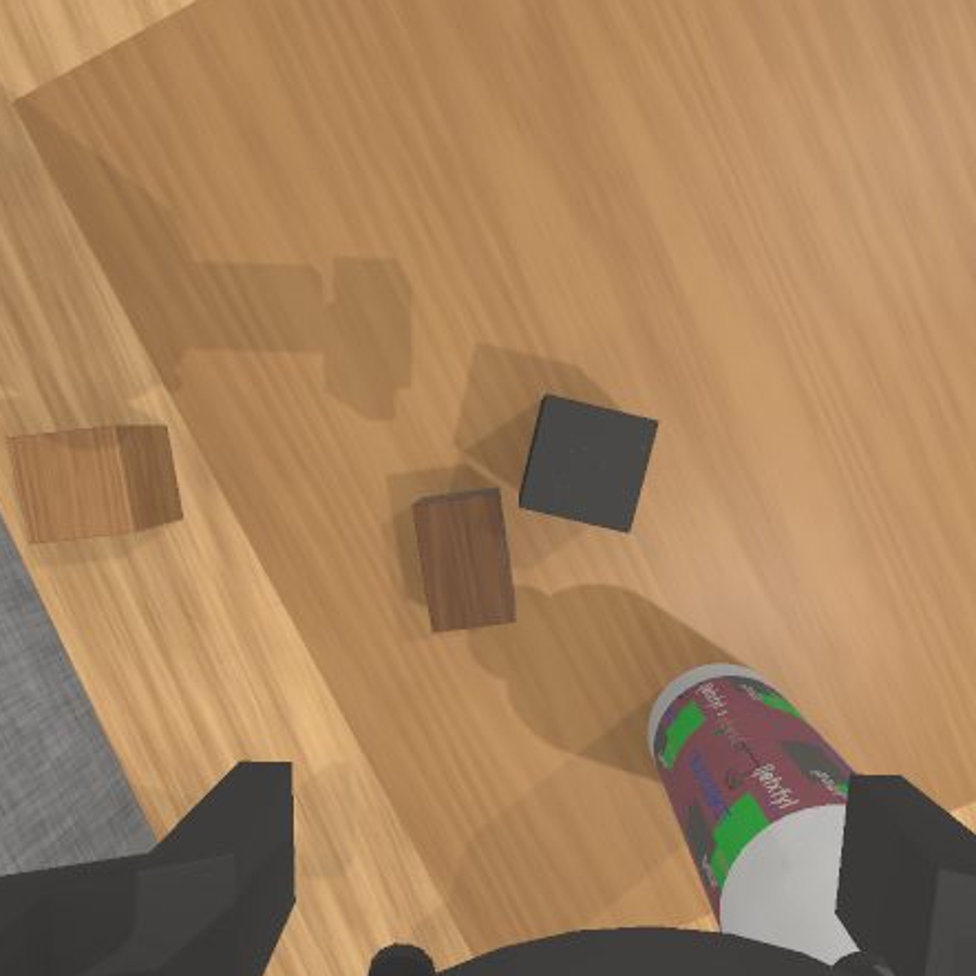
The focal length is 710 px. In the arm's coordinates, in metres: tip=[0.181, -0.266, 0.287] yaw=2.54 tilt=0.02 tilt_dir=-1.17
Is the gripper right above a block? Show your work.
Block: pixel (464, 559)
Spot straight below the gripper: (538, 566)
Error right in the image ≈ -0.028 m
Error up in the image ≈ 0.007 m
Image right, in the arm's axes = (cos(yaw), sin(yaw)) = (cos(2.54), sin(2.54)) = (-0.824, 0.566)
Image up, in the arm's axes = (-sin(yaw), cos(yaw)) = (-0.566, -0.824)
Move = error right × image right + error up × image up = -0.028 × (-0.824, 0.566) + 0.007 × (-0.566, -0.824) = (0.019, -0.022) m
Goal = tip + move = (0.181, -0.266) + (0.019, -0.022) = (0.200, -0.288) m
Distance to move = √(0.019² + (-0.022)²) = 0.029 m
Lined up (within 0.02 m)? 0.029 ≥ 0.02, so no
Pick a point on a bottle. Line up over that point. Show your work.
Bottle: pixel (756, 807)
Spot straight below the gripper: (538, 566)
Error right in the image ≈ 0.061 m
Error up in the image ≈ -0.047 m
Image right, in the arm's axes = (cos(yaw), sin(yaw)) = (cos(2.54), sin(2.54)) = (-0.824, 0.566)
Image up, in the arm's axes = (-sin(yaw), cos(yaw)) = (-0.566, -0.824)
Move = error right × image right + error up × image up = 0.061 × (-0.824, 0.566) + (-0.047) × (-0.566, -0.824) = (-0.024, 0.073) m
Goal = tip + move = (0.181, -0.266) + (-0.024, 0.073) = (0.157, -0.193) m
Distance to move = √((-0.024)² + 0.073²) = 0.077 m
Lined up before moving (within 0.02 m)? 0.077 ≥ 0.02, so no
